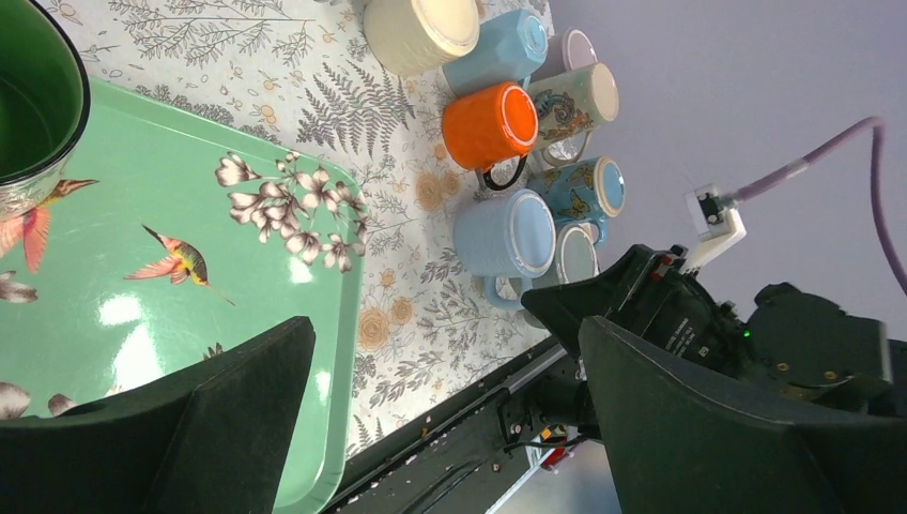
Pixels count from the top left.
Q1. From the jaws, how far left or right is the green mug seen at [37, 101]? Spell it out.
A1. left by two hundred forty-five millimetres

Q2. The green mug seen at [37, 101]: how far in front of the fingers, along the direction the hand points? Spell it out.
A2. one hundred sixty-four millimetres

